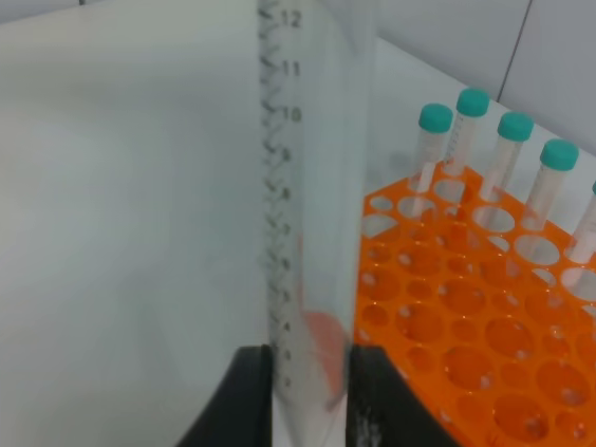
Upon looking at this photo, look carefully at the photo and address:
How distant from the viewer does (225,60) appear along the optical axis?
0.679 m

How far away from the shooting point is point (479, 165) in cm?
58.5

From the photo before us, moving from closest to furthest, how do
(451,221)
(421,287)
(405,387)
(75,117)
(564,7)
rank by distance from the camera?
(405,387)
(421,287)
(451,221)
(75,117)
(564,7)

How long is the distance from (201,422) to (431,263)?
1.194 ft

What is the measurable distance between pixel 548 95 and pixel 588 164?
12.3cm

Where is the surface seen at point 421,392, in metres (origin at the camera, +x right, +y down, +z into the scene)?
(0.068, 0.093, 0.356)

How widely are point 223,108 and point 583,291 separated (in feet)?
1.158

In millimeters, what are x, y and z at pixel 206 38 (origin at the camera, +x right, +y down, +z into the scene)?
(-100, -203, 710)

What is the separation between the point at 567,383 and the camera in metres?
0.370

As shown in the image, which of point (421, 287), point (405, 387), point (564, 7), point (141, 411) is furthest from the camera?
point (564, 7)

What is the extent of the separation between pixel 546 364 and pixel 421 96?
1.168 feet

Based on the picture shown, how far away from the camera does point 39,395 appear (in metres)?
0.380

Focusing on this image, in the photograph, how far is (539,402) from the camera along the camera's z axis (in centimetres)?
35.2

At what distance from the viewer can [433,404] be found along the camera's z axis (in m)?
0.351

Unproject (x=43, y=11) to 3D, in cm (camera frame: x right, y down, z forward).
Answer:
(-29.0, -24.2, 73.8)

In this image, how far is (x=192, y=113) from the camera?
605 mm

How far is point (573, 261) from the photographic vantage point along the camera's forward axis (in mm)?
450

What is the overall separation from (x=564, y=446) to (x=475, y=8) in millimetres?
532

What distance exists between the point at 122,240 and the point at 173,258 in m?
0.043

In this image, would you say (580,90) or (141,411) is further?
(580,90)

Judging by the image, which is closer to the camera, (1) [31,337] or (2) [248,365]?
(2) [248,365]

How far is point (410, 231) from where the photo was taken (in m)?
0.460
